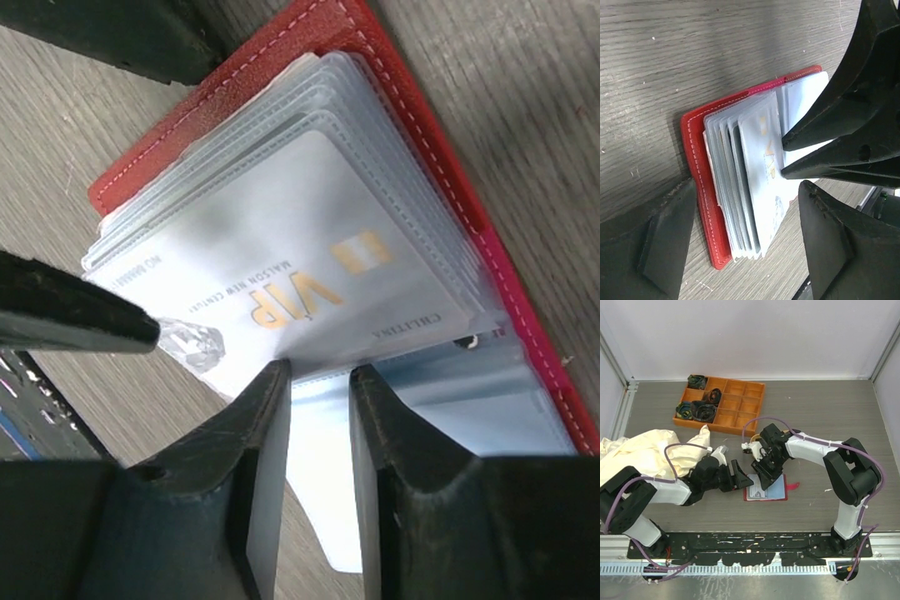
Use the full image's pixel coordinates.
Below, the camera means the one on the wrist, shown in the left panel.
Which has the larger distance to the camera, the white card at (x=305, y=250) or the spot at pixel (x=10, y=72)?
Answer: the spot at pixel (x=10, y=72)
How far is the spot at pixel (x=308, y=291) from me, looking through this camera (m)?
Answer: 0.123 m
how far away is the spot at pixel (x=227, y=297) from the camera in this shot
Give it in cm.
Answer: 13.4 cm
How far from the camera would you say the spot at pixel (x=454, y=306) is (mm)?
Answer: 112 mm
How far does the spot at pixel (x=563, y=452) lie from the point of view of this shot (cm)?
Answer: 12.5 cm
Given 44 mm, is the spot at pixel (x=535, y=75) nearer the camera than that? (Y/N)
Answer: N
